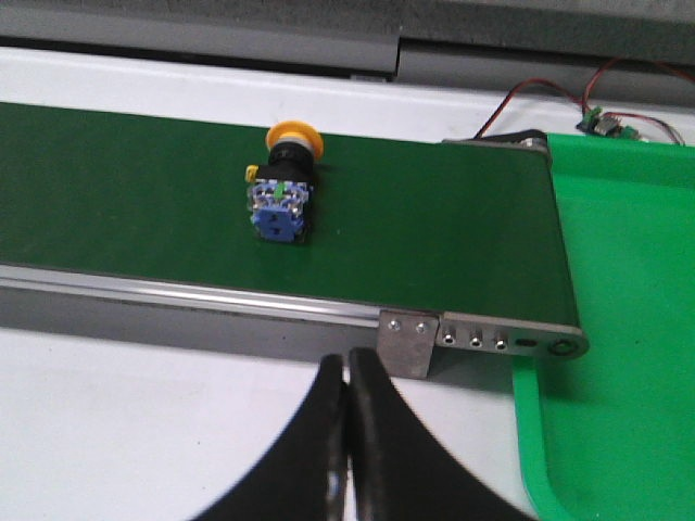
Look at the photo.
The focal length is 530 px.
- In this picture, how far from the camera is point 83,142, in inches? A rough figure will do.
= 14
- How far is point 590,442 from where the picture was taken, in inches? A rough figure will do.
= 12
- Give me the depth of point 59,37. In inches, please. A rough figure will do.
= 21
- What's the z-distance of point 247,131 from the camera, in inches? A rough figure will do.
= 15
- Could you estimate how far point 469,318 is from the camera, in inches? A rough figure will do.
= 11
- Is the separation between point 43,447 and the camera under 8 inches?
= No
- Tell me the distance from the camera to point 93,112. In inches, please. A rough figure will do.
= 15
